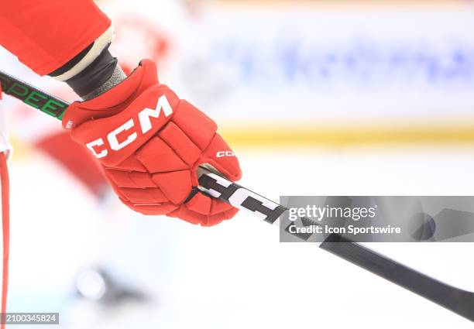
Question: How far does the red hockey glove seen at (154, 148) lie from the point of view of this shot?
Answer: roughly 123.9 cm

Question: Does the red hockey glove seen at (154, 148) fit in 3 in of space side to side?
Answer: no

